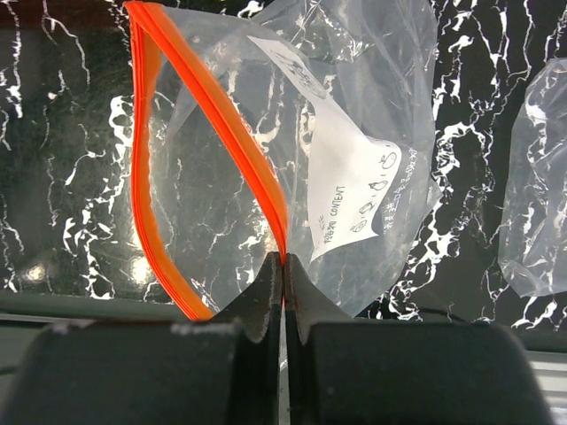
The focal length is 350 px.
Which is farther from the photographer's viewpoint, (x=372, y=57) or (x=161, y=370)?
(x=372, y=57)

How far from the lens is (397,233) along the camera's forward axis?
1.162ft

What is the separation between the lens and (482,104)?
0.33 meters

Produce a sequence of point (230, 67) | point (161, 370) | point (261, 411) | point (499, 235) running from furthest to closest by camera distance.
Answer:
point (499, 235)
point (230, 67)
point (261, 411)
point (161, 370)

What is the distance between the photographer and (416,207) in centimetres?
34.6

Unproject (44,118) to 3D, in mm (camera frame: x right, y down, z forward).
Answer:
(-216, -88, 306)

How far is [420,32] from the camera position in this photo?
30.2 cm

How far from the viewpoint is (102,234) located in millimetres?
338

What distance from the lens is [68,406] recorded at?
0.096 feet

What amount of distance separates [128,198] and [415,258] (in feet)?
0.97

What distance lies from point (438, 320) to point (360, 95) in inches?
10.30

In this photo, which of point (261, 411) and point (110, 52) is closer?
point (261, 411)

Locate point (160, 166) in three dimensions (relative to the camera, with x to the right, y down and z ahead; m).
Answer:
(-0.118, -0.046, 0.324)

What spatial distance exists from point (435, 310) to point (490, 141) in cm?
18.8

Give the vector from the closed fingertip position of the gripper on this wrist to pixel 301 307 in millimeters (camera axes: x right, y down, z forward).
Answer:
(5, 4, -62)

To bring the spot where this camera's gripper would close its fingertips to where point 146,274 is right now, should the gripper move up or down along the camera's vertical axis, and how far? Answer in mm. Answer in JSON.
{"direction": "down", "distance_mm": 40}

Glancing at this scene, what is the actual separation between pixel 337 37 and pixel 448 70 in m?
0.11

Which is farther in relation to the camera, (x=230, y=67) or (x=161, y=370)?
(x=230, y=67)

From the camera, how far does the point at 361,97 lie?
0.30m

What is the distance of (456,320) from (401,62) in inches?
11.10

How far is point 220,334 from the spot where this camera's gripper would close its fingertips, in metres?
0.12

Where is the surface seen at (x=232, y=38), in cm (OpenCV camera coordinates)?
(-4.5, -14.6, 28.2)

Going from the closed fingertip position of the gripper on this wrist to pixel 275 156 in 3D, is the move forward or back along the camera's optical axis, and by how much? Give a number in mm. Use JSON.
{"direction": "forward", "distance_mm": 164}

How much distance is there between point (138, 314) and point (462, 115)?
1.256 feet

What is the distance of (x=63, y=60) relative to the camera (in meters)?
0.29

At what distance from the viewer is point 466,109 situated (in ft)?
1.07

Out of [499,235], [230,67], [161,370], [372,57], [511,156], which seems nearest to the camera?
[161,370]
